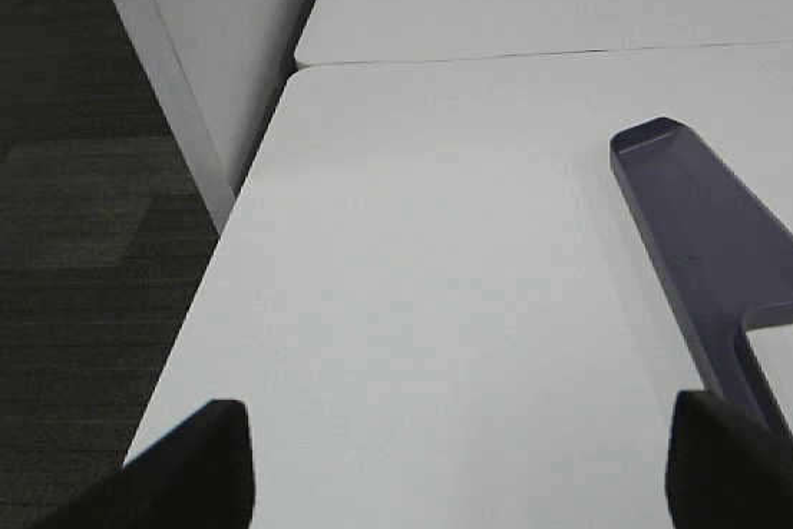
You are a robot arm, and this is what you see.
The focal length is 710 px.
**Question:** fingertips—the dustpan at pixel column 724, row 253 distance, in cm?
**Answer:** 43.4 cm.

